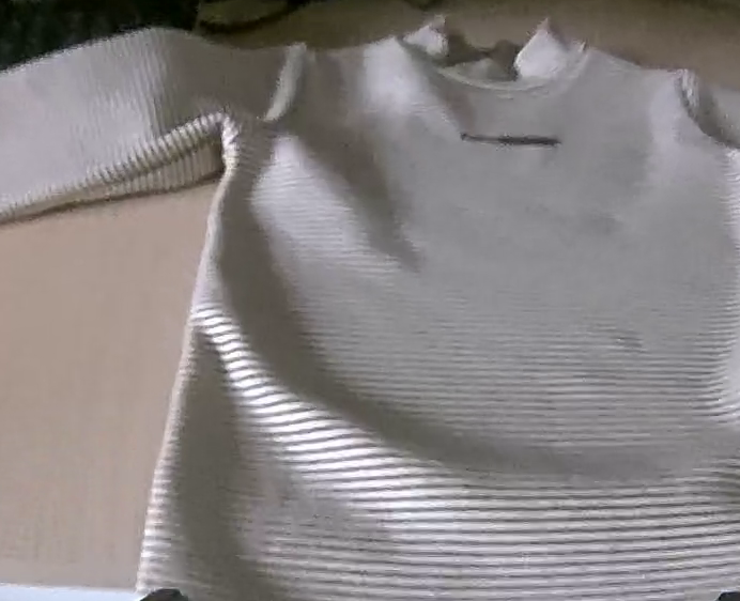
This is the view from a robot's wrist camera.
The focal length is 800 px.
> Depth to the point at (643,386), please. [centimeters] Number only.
31.7
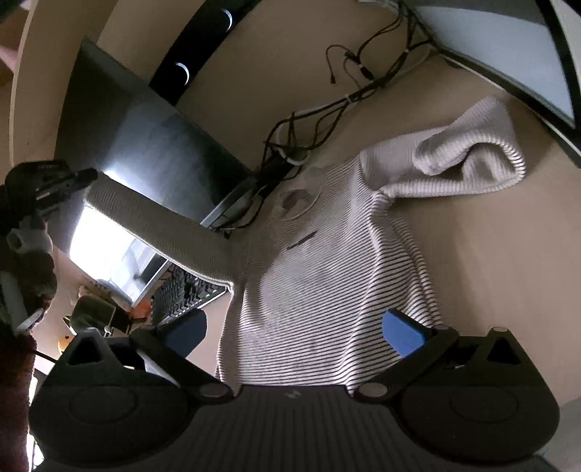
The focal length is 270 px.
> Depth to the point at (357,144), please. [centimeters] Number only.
41.0
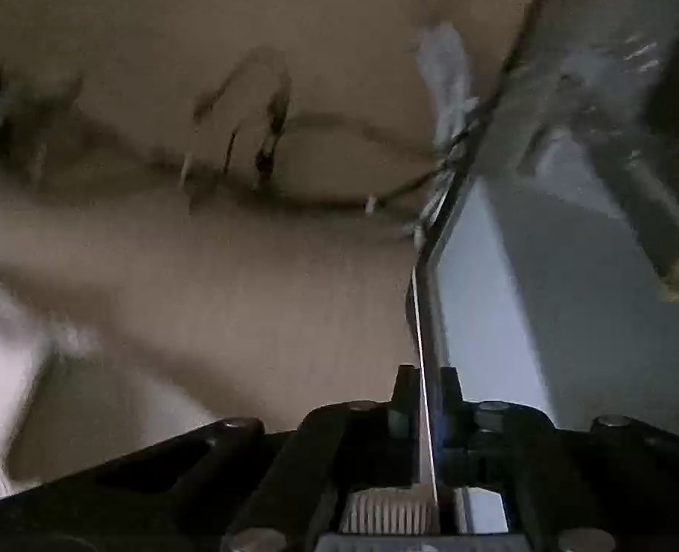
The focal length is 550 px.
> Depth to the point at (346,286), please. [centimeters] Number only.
43.0
